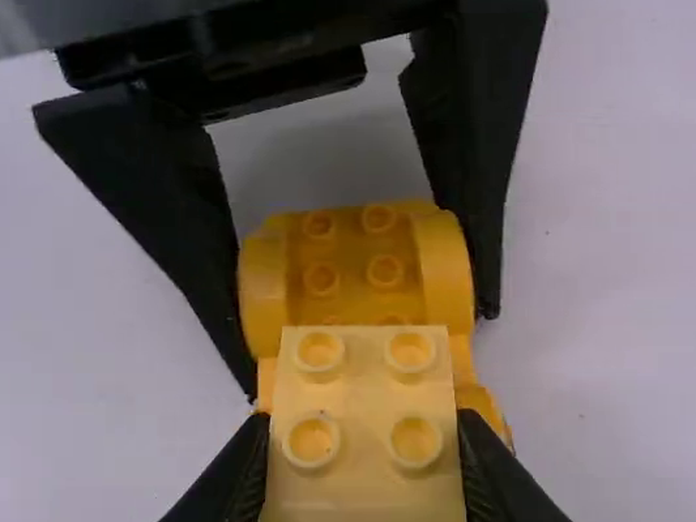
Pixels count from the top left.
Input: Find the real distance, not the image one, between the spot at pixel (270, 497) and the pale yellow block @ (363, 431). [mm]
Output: 19
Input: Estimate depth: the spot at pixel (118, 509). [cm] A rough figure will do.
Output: 13
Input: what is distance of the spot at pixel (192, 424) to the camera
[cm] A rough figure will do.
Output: 14
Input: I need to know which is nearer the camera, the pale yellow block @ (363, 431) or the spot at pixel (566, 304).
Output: pale yellow block @ (363, 431)
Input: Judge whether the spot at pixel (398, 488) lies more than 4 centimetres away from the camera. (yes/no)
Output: Yes
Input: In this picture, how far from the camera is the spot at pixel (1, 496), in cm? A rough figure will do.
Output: 14
